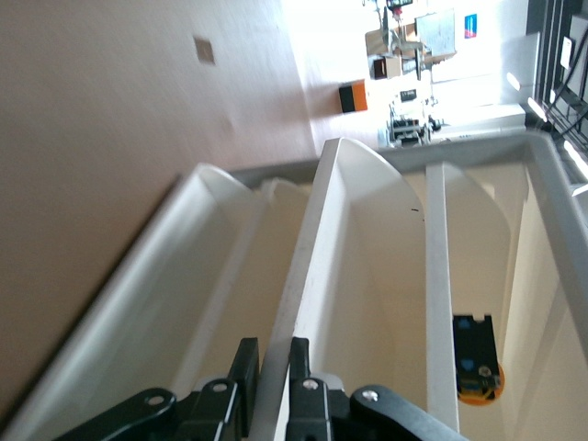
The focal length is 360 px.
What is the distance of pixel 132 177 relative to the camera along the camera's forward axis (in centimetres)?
27.2

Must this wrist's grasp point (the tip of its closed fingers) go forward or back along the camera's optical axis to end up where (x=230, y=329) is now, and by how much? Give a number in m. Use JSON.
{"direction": "forward", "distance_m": 0.081}

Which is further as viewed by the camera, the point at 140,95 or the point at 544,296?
the point at 140,95

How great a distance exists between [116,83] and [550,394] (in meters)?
0.369

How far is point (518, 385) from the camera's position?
30.4 centimetres

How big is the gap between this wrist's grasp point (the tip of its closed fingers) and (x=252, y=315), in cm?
9.7

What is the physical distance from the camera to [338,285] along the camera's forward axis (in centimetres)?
22.8

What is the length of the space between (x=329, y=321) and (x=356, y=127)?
940 millimetres

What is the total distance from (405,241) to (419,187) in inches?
1.70

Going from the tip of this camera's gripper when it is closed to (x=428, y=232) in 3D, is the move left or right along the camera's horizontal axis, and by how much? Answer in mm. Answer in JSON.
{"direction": "right", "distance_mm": 94}

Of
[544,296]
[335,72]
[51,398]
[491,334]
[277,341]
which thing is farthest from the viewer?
[335,72]

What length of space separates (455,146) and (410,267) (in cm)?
9.9

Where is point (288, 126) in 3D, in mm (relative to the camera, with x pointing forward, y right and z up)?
(569, -14, 157)

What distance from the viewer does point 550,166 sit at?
8.91 inches

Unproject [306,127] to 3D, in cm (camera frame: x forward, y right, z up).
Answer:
(65.0, 1.7, 17.8)

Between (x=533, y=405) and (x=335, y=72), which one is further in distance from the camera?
(x=335, y=72)

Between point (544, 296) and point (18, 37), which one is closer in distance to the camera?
point (18, 37)

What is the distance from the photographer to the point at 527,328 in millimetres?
273

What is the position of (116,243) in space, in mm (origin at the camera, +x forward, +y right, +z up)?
(254, -130, -14)

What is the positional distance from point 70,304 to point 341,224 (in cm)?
18.0

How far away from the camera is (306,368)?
133 mm

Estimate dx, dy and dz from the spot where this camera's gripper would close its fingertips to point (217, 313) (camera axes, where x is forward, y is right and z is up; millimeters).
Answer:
(76, -43, 2)

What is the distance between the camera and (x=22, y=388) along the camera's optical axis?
19.3 centimetres

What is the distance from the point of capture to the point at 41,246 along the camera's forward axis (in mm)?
206

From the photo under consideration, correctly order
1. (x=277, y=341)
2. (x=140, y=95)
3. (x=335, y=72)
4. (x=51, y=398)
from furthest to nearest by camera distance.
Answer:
(x=335, y=72), (x=140, y=95), (x=51, y=398), (x=277, y=341)

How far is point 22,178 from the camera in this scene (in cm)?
19.8

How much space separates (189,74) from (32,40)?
5.90 inches
